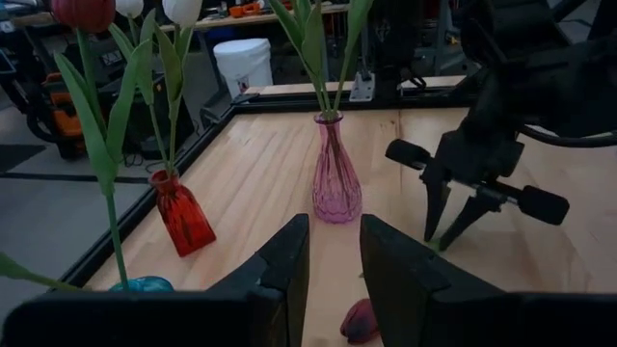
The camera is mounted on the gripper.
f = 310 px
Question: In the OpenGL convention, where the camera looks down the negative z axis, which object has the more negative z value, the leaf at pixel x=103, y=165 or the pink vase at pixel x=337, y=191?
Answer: The pink vase

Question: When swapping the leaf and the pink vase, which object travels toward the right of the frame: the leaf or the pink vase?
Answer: The leaf

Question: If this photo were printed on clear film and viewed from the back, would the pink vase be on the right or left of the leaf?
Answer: Left

